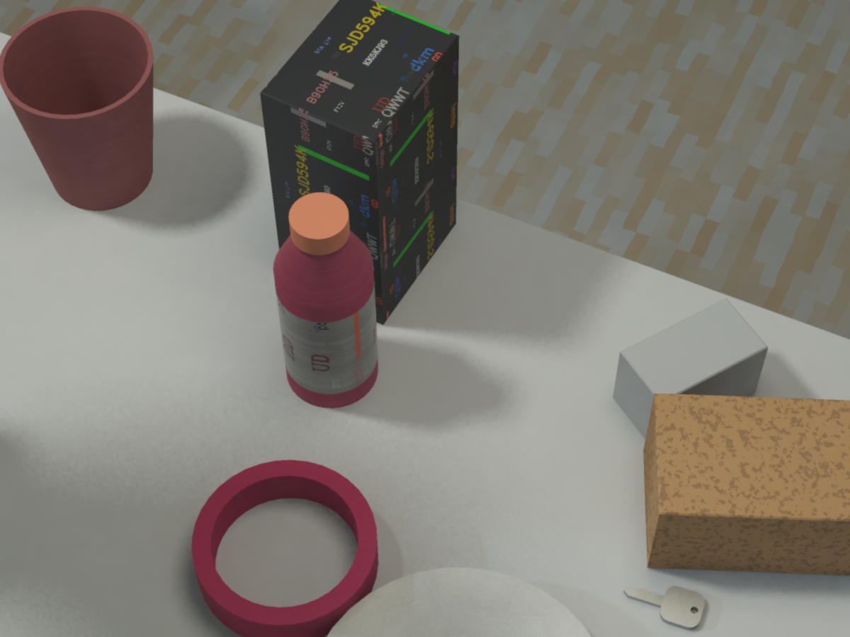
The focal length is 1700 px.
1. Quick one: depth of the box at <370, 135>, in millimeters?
851
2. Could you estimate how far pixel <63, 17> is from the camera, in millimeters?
993
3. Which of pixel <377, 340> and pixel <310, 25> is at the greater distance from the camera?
pixel <310, 25>
